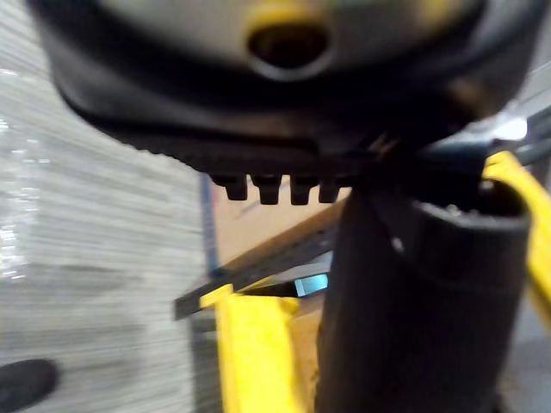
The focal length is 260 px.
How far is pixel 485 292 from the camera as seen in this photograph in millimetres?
49

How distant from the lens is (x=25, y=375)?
438mm

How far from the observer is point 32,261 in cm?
50.0

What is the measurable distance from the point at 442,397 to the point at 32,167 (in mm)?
785

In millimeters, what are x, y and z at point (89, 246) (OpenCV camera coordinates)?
(-443, 58, 578)

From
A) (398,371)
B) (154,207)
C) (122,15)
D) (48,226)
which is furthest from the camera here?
(154,207)

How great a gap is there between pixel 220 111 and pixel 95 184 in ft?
2.452

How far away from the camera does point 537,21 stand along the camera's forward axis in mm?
38

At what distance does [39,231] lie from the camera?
0.523m

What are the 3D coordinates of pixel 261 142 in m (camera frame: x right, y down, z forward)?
(-0.006, -0.017, 0.055)

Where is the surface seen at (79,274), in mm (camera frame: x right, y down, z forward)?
(-442, 113, 547)

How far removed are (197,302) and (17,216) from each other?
407 millimetres

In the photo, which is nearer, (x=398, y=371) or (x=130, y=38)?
(x=130, y=38)

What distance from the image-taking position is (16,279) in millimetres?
473

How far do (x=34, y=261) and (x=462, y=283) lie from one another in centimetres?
70.1

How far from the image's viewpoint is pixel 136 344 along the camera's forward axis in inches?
22.39

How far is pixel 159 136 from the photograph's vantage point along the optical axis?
55 mm

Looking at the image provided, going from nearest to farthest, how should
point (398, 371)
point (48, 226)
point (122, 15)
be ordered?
point (122, 15) → point (398, 371) → point (48, 226)

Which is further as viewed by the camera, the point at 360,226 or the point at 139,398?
the point at 139,398

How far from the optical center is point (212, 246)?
0.802m

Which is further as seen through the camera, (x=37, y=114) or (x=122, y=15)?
(x=37, y=114)

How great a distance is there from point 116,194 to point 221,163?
729mm
